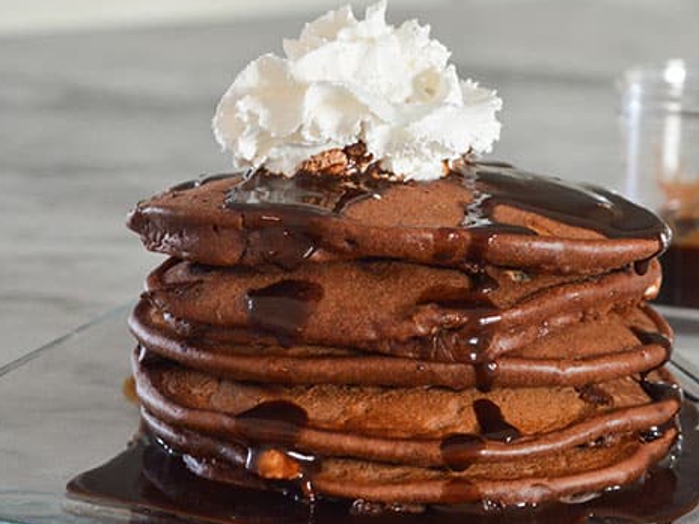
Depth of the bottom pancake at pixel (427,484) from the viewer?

54.3 cm.

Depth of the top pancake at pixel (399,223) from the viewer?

54.6 cm.

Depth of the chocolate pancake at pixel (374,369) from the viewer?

54.3 cm.

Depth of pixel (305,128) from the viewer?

57.9 cm.

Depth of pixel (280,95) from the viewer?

59.5 cm.

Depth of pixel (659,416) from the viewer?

57.7 cm.

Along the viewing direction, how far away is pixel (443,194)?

56.8 cm.

